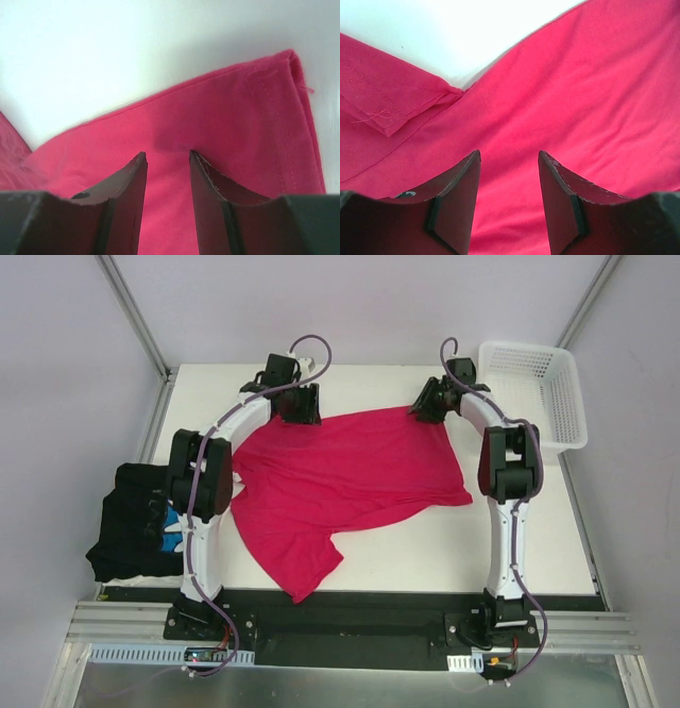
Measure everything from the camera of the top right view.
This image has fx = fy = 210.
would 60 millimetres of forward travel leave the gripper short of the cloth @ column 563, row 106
Yes

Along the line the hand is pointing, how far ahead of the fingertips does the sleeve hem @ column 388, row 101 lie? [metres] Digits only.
0.053

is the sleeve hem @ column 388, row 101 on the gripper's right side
No

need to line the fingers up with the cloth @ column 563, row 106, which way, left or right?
right

